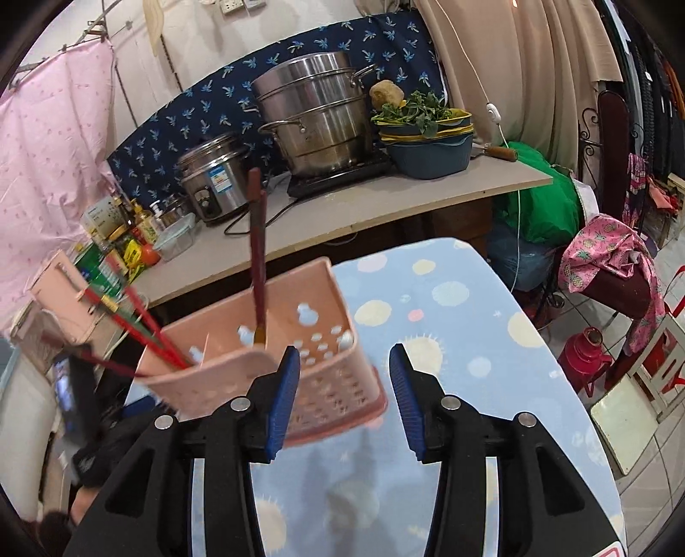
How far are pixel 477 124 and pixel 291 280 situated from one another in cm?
97.2

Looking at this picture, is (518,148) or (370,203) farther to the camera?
(518,148)

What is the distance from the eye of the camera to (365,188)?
24.14 inches

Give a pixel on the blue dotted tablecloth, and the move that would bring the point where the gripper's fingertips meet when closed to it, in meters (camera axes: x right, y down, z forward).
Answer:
(463, 326), offset (0.135, 0.007, 0.152)

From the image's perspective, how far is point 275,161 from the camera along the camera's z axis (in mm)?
962

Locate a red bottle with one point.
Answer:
(582, 351)

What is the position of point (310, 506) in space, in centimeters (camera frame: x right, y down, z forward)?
(-3.1, 19.8, 17.8)

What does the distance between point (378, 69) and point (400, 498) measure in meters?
1.12

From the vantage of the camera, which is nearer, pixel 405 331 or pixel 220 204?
pixel 405 331

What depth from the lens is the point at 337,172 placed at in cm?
62.9

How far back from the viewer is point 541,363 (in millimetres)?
209

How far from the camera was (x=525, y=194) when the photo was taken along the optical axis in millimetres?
585

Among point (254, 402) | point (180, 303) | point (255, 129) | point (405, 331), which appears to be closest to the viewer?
point (254, 402)

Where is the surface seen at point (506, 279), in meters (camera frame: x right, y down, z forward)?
(0.579, -0.030, 0.824)

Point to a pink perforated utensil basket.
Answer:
(274, 364)

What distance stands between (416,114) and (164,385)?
22.85 inches

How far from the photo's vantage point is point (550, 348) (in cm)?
87.1

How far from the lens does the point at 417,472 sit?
7.07 inches

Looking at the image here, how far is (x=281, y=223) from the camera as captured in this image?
23.43 inches

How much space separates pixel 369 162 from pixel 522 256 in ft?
1.85
